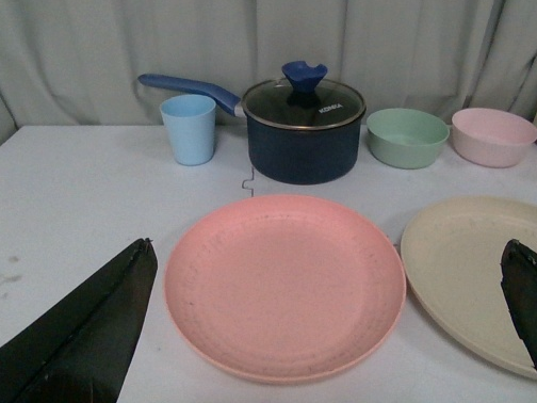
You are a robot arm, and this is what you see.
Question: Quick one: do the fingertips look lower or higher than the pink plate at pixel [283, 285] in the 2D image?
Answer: In the 2D image, the fingertips appear higher than the pink plate at pixel [283, 285].

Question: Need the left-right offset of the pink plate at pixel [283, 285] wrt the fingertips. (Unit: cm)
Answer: Looks like 0.6 cm left.

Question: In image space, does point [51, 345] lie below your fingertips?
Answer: Yes.

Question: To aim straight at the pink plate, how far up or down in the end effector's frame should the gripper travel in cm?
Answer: Should be 25.4 cm down.

